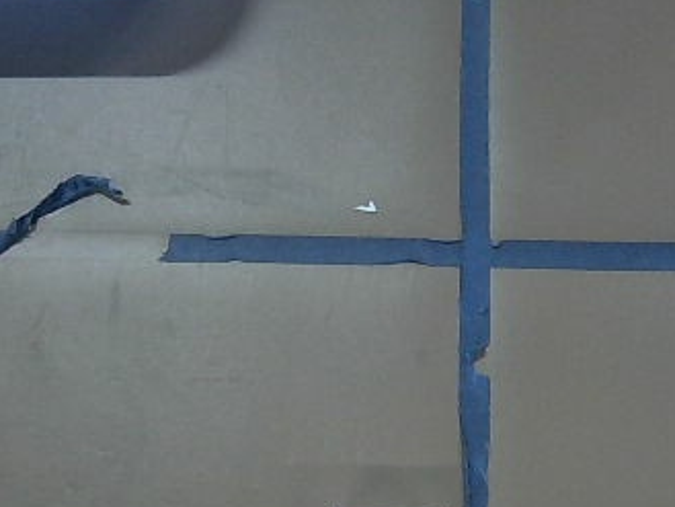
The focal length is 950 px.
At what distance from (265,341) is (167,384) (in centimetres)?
3.4

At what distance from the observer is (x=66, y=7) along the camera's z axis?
36.7cm

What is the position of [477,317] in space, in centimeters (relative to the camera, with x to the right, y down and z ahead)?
(4.5, 2.0, 30.5)

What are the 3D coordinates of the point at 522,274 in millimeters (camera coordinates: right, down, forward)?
(60, 7, 308)

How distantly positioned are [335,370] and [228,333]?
37 mm

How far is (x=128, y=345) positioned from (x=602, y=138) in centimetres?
17.3

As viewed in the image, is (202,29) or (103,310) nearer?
(103,310)

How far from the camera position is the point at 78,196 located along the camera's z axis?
33.5cm

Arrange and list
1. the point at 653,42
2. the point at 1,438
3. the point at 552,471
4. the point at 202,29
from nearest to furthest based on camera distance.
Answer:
the point at 552,471
the point at 1,438
the point at 653,42
the point at 202,29

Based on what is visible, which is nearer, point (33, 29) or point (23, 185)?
point (23, 185)

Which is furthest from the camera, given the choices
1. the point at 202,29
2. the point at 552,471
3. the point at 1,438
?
the point at 202,29

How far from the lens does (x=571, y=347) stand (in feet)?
0.975

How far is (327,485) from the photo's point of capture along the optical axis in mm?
289

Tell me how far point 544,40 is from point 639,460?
0.498 ft

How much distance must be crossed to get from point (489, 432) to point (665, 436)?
0.176ft

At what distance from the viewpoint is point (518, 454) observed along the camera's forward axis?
0.940 feet

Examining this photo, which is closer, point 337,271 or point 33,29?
point 337,271

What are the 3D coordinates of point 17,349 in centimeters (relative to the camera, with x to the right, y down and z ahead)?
(-10.4, 3.2, 31.8)

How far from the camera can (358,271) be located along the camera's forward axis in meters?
0.315

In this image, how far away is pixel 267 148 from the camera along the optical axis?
336 mm

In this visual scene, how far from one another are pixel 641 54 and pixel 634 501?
0.512 ft

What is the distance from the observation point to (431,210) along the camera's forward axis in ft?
1.051

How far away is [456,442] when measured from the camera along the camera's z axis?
290 mm
